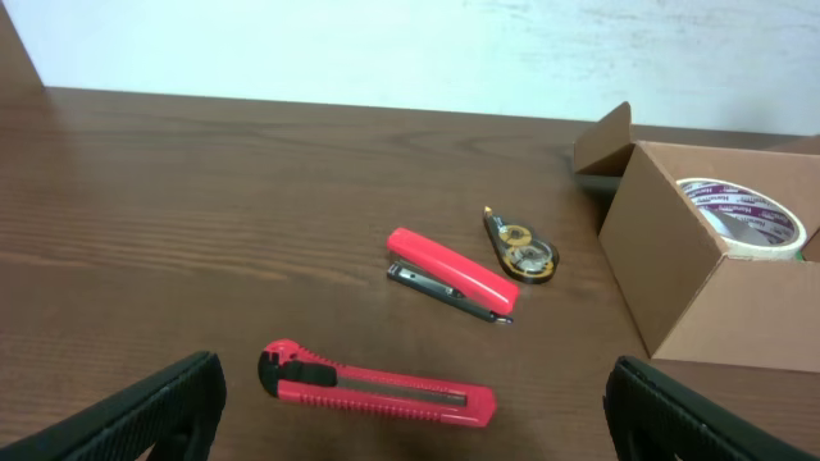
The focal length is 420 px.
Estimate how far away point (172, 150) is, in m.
0.473
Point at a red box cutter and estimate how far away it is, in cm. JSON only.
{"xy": [378, 386], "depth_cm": 24.9}
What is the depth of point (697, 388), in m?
0.270
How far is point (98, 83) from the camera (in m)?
0.591
